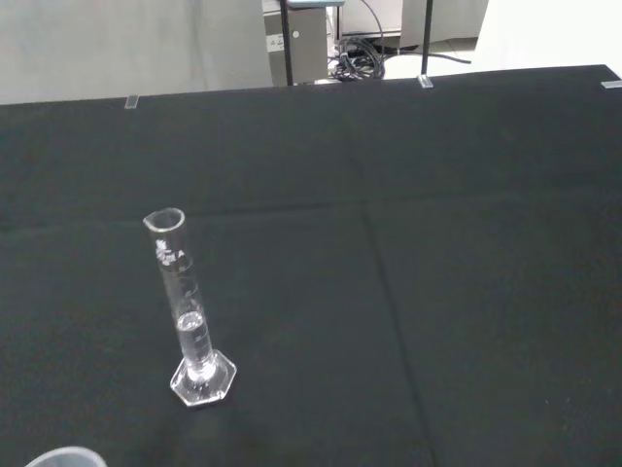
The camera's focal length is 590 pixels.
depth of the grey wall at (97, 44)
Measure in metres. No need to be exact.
About 2.09 m
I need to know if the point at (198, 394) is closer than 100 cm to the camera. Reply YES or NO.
YES
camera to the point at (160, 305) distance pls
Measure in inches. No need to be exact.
About 25 in
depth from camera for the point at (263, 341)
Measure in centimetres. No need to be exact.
About 60 cm
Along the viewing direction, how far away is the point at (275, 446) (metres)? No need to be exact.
About 0.52 m
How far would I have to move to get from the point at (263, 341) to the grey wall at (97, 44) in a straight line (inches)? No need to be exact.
About 72 in
